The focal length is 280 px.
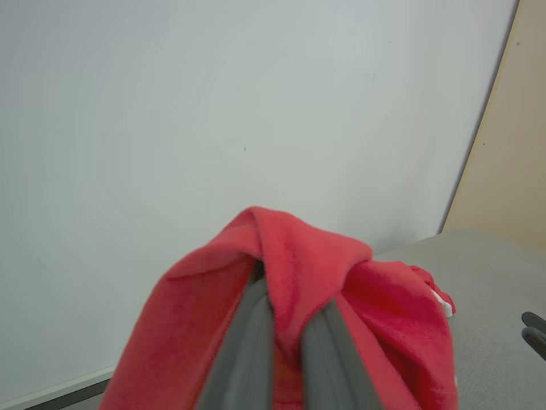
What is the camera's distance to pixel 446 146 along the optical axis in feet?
4.407

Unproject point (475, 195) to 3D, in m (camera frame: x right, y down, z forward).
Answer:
(1.010, -0.050, 1.345)

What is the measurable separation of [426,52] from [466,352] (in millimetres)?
977

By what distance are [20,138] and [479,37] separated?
1.625 m

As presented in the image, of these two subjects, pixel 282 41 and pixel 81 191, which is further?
pixel 282 41

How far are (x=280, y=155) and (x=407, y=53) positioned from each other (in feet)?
1.938

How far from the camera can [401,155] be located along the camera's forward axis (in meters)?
1.115

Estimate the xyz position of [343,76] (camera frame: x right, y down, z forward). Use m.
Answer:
(0.201, -0.366, 0.798)

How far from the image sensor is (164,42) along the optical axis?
51.4 cm

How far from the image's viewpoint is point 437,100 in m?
1.139

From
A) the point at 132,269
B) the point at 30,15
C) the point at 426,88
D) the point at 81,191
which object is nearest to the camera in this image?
the point at 30,15

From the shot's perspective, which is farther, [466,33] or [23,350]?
[466,33]

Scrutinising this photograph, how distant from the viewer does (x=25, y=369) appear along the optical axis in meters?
0.522

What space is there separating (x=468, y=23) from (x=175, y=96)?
122.8 cm

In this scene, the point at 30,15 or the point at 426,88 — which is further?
the point at 426,88

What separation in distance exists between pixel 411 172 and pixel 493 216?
50.6cm

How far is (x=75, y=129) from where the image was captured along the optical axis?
47.2 centimetres

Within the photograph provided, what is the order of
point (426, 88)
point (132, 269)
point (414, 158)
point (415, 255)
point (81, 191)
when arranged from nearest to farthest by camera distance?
point (81, 191) < point (132, 269) < point (415, 255) < point (426, 88) < point (414, 158)

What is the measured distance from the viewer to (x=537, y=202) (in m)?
1.166

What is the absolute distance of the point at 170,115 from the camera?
22.04 inches

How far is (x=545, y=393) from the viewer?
38.2 cm

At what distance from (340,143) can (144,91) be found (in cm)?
57.8

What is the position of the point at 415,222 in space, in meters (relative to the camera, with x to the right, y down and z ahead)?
(0.748, 0.095, 1.429)
